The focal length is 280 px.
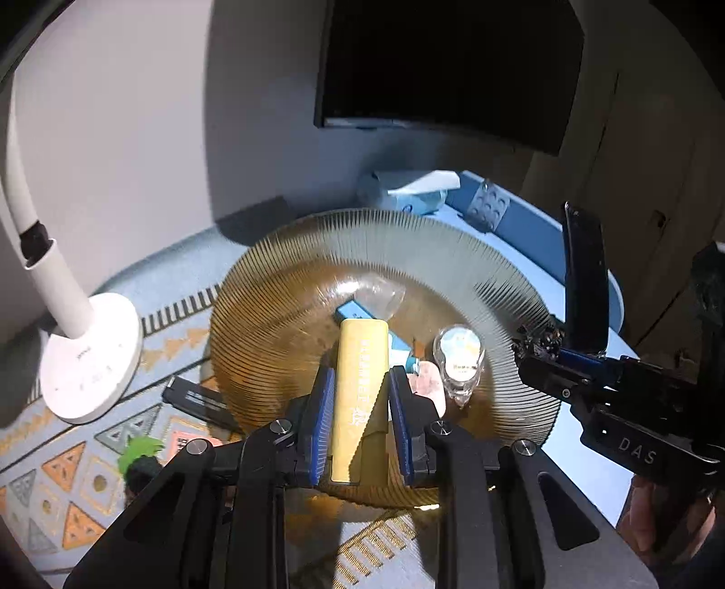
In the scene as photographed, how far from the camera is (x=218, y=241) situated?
320 millimetres

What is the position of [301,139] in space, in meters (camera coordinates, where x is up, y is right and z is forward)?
(0.215, -0.077, 0.317)

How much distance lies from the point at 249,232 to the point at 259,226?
1.6cm

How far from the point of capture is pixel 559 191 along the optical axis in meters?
1.234

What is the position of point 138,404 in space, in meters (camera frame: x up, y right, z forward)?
(-0.087, -0.190, 0.172)

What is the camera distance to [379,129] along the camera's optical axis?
37.9 centimetres

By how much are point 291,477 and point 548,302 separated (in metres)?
0.412

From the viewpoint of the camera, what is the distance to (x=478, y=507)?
47 millimetres

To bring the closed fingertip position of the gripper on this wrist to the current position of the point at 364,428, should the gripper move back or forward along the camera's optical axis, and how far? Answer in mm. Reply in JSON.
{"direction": "back", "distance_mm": 25}

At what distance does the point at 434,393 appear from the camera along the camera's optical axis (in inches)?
8.18

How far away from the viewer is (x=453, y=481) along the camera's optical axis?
0.057 m

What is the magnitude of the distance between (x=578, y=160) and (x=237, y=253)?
195.7 centimetres

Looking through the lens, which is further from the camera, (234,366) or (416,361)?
(416,361)

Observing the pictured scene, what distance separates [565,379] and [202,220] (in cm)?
38.8

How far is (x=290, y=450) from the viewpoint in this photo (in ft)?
0.239

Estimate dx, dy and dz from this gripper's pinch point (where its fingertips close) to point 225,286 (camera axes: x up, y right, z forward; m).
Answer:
(0.047, -0.096, 0.055)

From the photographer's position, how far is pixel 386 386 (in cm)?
11.8

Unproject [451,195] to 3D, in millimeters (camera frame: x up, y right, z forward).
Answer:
(207, 177, 492)

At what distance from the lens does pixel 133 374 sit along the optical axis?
18.9 cm

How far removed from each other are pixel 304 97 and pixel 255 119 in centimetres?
6.9

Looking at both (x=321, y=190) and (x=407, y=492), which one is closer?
(x=407, y=492)

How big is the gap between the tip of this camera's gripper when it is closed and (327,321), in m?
0.135

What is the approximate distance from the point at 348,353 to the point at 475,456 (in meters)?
0.074

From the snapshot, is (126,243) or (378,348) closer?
(378,348)

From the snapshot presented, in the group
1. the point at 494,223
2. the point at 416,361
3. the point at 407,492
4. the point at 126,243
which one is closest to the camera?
the point at 407,492

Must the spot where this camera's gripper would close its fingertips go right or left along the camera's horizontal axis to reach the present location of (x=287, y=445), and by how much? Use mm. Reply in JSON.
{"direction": "left", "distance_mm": 22}

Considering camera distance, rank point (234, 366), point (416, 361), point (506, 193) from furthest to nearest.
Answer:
point (506, 193), point (416, 361), point (234, 366)
